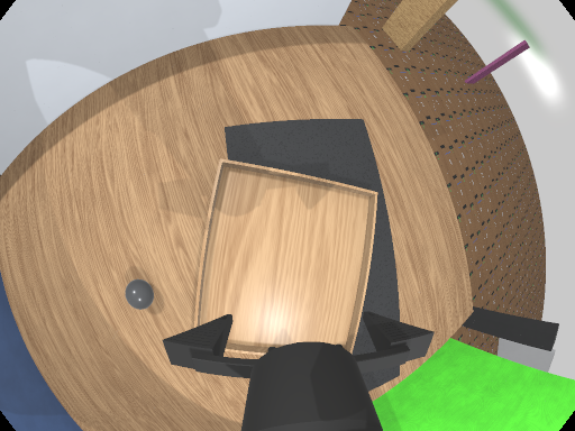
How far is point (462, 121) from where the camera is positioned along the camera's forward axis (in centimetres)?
140.9

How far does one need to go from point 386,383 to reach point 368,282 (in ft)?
0.80

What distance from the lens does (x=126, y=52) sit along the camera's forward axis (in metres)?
0.27

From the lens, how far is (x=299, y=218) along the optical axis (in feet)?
1.00

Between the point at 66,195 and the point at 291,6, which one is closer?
the point at 66,195

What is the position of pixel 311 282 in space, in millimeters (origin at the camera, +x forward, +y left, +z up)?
(300, -35, -96)

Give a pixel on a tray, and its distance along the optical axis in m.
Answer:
(284, 257), 0.296 m

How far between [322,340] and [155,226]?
0.30 meters

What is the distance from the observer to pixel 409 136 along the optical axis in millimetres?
370

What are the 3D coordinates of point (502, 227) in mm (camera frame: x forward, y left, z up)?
(1420, -2194, -120)

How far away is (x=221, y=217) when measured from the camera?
28.6 cm

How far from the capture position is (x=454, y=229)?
37.3 cm

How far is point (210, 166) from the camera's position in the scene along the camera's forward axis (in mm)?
292

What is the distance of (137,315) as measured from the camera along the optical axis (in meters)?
0.25

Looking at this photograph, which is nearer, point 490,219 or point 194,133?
point 194,133

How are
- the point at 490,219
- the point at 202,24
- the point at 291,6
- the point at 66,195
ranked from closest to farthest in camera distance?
the point at 66,195 → the point at 202,24 → the point at 291,6 → the point at 490,219

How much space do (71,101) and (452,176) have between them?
201.1 cm

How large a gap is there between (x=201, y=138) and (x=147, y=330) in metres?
0.31

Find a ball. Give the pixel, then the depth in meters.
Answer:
(139, 294), 0.220 meters
